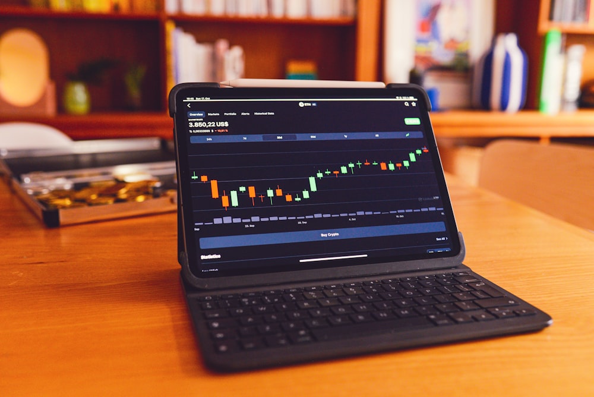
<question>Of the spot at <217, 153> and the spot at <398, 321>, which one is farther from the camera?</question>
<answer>The spot at <217, 153> lies farther out.</answer>
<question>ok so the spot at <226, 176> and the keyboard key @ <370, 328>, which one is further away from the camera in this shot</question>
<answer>The spot at <226, 176>, by depth.</answer>
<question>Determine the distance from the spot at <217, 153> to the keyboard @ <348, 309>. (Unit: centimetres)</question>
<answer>Best guess: 17.6 centimeters.</answer>
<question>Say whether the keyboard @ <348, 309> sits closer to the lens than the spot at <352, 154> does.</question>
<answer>Yes.</answer>
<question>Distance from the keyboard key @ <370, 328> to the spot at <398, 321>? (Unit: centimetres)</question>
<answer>Roughly 2.3 centimeters.</answer>
